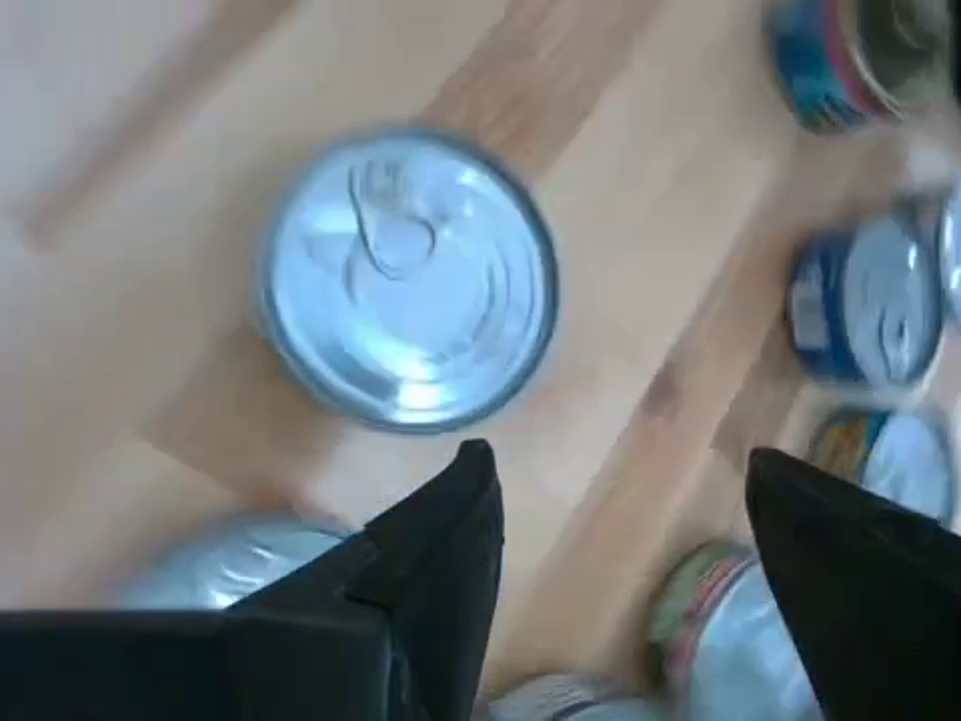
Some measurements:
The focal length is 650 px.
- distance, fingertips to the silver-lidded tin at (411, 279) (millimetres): 97
